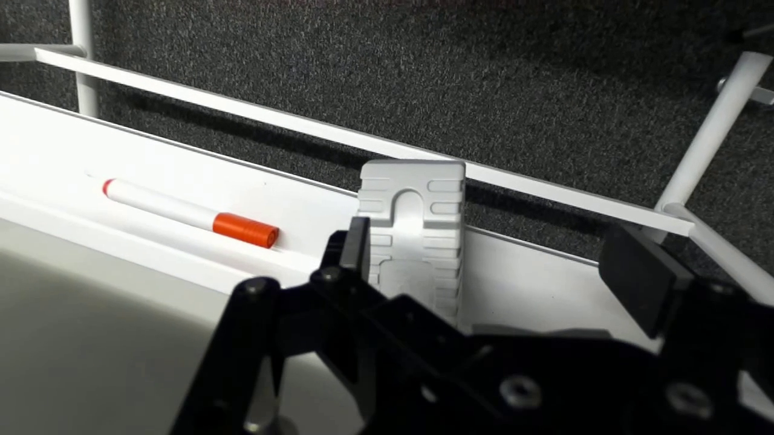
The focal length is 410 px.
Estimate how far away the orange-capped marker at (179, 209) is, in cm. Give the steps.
Real size ≈ 13.7 cm
Opposite edges: (103, 186), (276, 239)
Apparent size = √((276 - 103)² + (239 - 186)²) = 181 px
Depth = focal length · real size / apparent size = 410 · 13.7 / 181 = 31.0 cm
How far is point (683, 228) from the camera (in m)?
0.673
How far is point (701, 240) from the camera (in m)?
0.632
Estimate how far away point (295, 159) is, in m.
1.014
